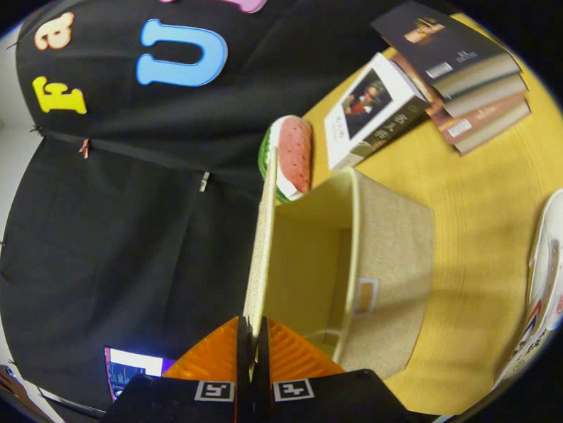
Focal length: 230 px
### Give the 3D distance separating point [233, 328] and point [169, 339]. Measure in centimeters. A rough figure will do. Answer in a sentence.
A string stretched from point [233, 328] to point [169, 339] would measure 111 centimeters.

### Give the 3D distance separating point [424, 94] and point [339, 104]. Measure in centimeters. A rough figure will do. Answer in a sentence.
A string stretched from point [424, 94] to point [339, 104] would measure 24 centimeters.

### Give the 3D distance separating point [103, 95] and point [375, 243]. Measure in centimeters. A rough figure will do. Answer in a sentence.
A string stretched from point [103, 95] to point [375, 243] would measure 106 centimeters.

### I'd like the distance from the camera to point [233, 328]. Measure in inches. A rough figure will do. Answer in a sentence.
Point [233, 328] lies at roughly 5 inches from the camera.

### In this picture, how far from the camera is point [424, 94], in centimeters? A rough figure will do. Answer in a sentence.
Looking through the camera, point [424, 94] is about 25 centimeters away.

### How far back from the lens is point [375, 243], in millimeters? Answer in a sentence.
Relative to the camera, point [375, 243] sits at a depth of 177 millimeters.

